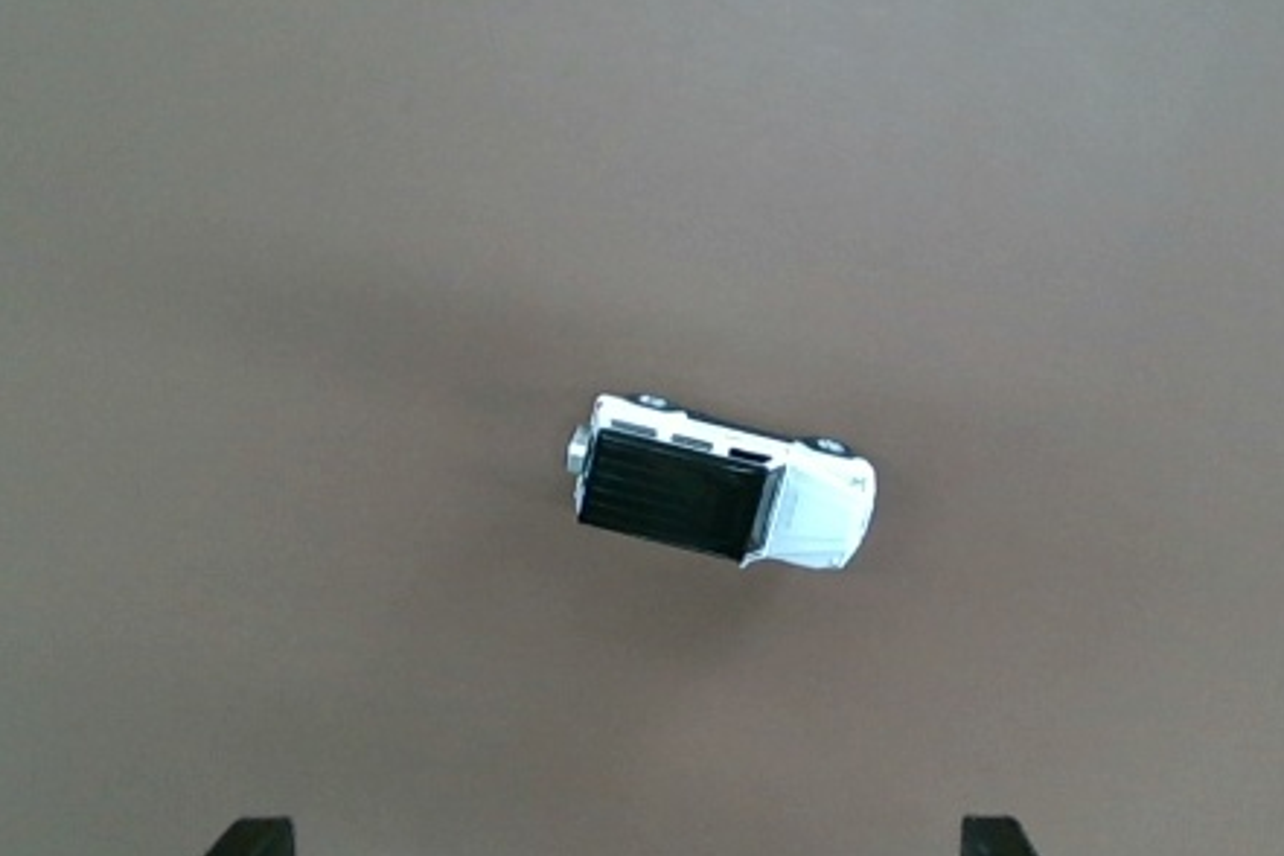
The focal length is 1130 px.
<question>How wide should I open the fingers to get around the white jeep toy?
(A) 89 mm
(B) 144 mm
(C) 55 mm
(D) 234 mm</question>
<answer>(C) 55 mm</answer>
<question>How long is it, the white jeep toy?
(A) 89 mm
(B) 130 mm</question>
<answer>(B) 130 mm</answer>
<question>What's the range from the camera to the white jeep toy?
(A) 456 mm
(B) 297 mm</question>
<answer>(A) 456 mm</answer>
